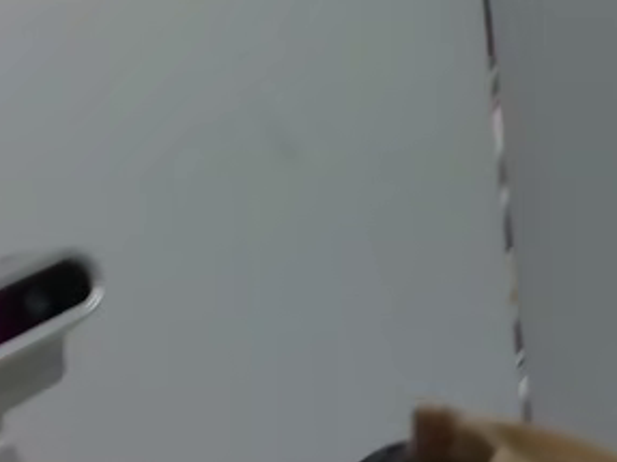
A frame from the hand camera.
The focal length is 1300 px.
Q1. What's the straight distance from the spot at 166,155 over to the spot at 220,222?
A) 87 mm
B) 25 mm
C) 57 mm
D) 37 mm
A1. C)

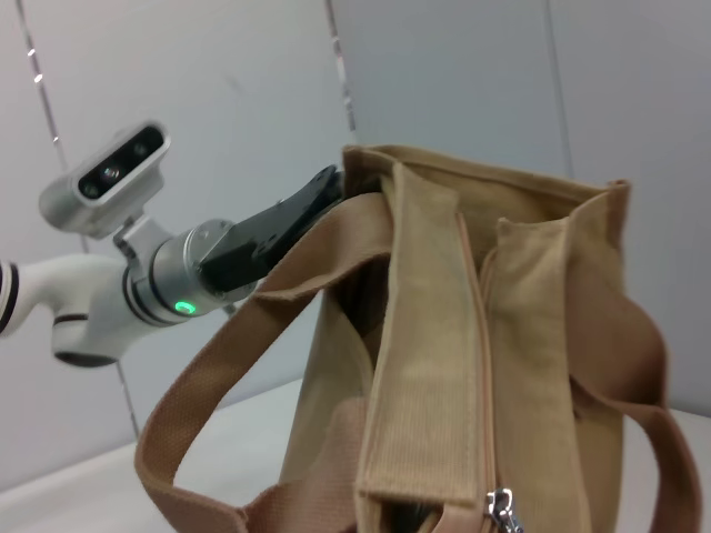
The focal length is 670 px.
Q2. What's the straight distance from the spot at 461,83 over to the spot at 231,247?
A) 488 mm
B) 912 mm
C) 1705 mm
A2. A)

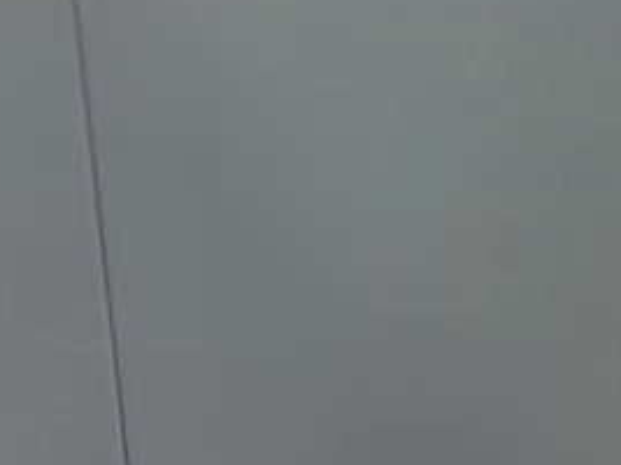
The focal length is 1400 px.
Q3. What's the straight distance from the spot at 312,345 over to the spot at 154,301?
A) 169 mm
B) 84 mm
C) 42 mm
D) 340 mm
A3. B)

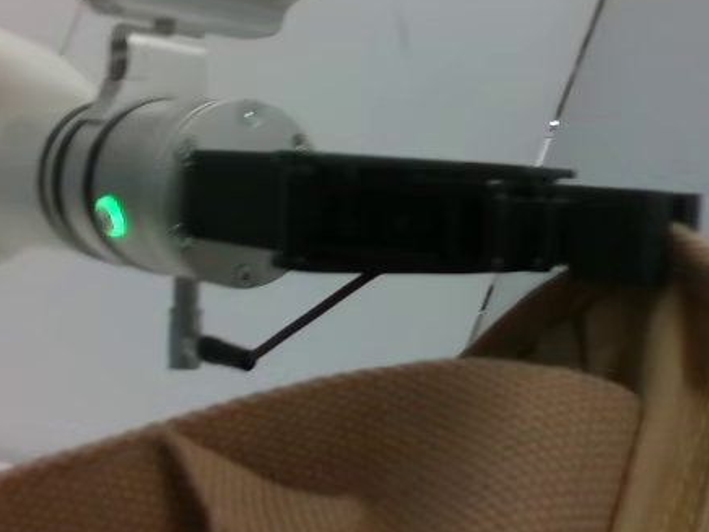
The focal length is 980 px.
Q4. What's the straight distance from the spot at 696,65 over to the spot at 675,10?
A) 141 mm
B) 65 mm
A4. B)

